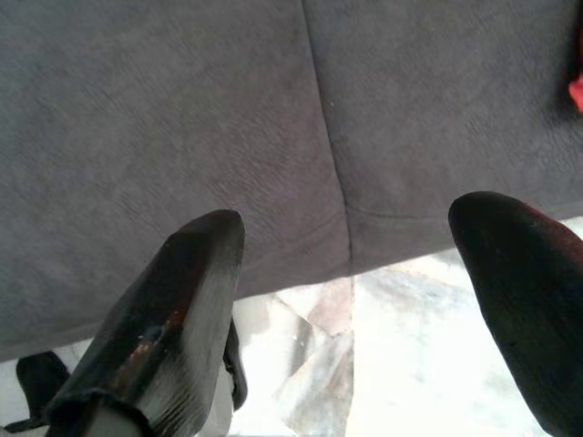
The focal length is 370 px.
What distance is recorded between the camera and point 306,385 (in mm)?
656

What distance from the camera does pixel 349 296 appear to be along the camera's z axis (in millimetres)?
674

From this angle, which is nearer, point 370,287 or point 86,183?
point 86,183

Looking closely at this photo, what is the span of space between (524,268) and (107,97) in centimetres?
21.8

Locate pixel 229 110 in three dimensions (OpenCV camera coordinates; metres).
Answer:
(-0.038, -0.061, 0.224)

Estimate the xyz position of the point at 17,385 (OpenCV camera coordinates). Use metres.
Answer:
(-0.480, 0.308, 0.646)

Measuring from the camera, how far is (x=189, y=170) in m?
0.221

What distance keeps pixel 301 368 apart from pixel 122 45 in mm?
596

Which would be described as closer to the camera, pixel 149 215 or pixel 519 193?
pixel 149 215

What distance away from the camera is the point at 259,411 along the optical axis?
64.9 centimetres

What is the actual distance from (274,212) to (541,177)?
192mm

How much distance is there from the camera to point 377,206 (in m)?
0.258

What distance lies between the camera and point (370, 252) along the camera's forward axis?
28.6cm

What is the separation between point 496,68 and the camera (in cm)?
23.4

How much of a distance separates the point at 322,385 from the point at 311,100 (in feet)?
1.871

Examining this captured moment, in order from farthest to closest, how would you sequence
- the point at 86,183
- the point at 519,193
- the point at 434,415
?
the point at 434,415, the point at 519,193, the point at 86,183

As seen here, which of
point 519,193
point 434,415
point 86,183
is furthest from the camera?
point 434,415

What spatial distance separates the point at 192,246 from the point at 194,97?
0.552ft

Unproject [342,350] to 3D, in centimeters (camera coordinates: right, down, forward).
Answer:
(9.4, 25.3, 66.4)

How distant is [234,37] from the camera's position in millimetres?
225

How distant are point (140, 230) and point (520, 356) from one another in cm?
20.2

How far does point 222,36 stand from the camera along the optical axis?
0.224 metres

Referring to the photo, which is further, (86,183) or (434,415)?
(434,415)
